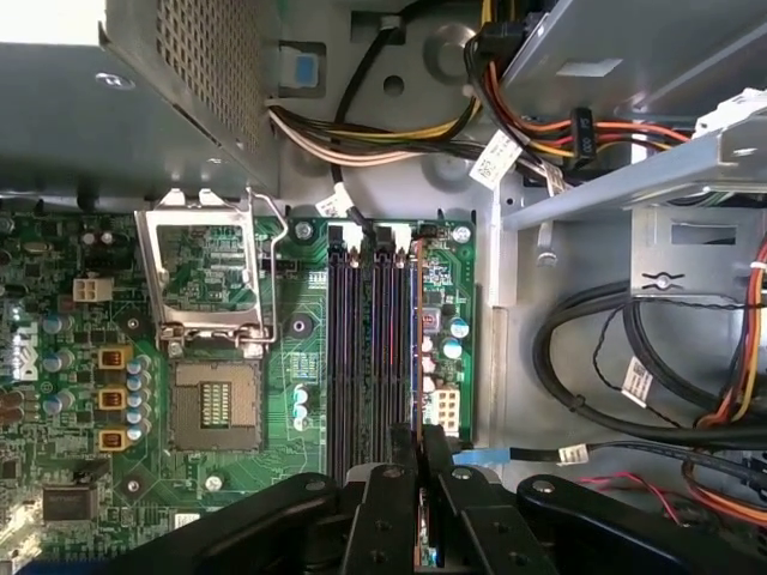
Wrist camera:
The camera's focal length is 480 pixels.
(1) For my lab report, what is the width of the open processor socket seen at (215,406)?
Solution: About 4.1cm.
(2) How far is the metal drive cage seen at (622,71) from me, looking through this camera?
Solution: I'd estimate 16.5cm.
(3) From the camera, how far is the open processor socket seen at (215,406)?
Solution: Somewhere near 21.6cm.
